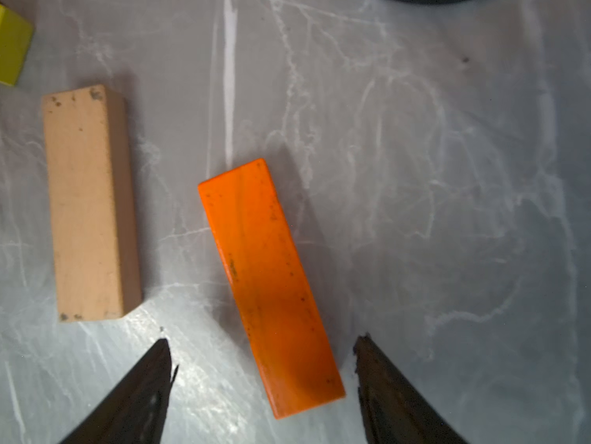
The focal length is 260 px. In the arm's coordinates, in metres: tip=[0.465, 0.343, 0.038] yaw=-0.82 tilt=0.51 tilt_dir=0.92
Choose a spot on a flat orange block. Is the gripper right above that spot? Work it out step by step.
Flat orange block: at (271, 287)
Spot straight below the gripper: (267, 343)
Offset right in the image ≈ 0.001 m
Offset up in the image ≈ 0.019 m
Image right, in the arm's axes = (cos(yaw), sin(yaw)) = (cos(-0.82), sin(-0.82)) = (0.682, -0.731)
Image up, in the arm's axes = (-sin(yaw), cos(yaw)) = (0.731, 0.682)
Move = offset right × image right + offset up × image up = 0.001 × (0.682, -0.731) + 0.019 × (0.731, 0.682) = (0.015, 0.012) m
New position = tip + move = (0.465, 0.343) + (0.015, 0.012) = (0.480, 0.355) m
Length of the move = √(0.015² + 0.012²) = 0.019 m
Lined up (within 0.02 m)? 0.019 < 0.02, so yes
